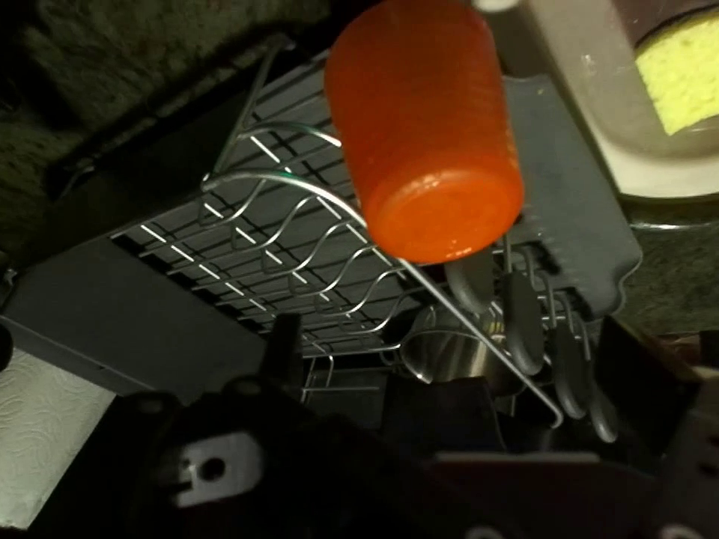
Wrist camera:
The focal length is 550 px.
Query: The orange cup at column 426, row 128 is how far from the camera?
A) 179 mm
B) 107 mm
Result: A
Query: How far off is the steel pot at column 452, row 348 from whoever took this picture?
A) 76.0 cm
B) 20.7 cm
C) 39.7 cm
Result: C
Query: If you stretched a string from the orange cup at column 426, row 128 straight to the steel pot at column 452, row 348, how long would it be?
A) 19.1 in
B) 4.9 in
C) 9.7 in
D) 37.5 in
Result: C
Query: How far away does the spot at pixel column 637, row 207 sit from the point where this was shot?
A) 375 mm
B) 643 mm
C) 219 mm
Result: A
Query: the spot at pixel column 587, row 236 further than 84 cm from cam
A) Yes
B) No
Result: B
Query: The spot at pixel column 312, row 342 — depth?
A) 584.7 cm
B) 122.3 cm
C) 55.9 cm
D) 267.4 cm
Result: C
